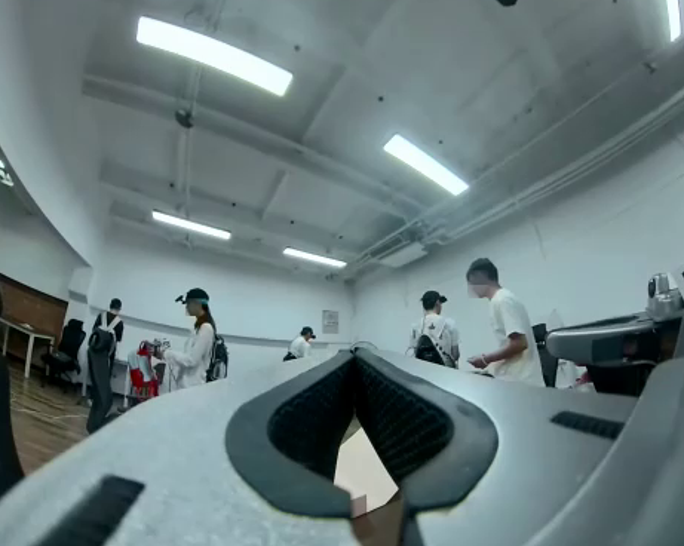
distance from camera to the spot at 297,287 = 5.3 m
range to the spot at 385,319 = 5.0 m
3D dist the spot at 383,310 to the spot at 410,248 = 1.8 m
